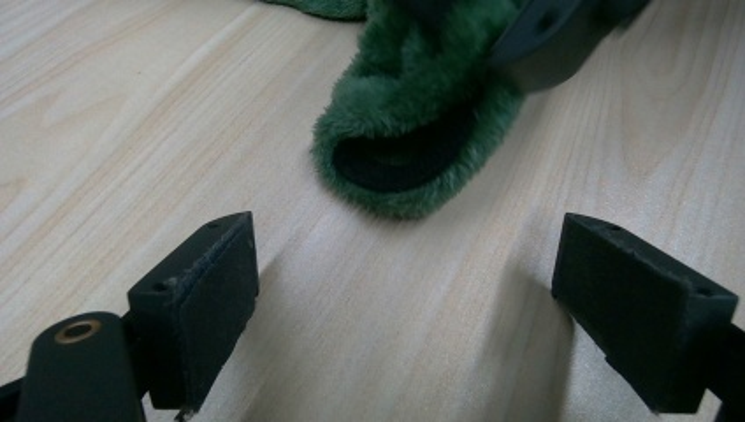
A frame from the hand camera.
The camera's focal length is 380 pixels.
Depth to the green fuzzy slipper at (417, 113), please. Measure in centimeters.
9.6
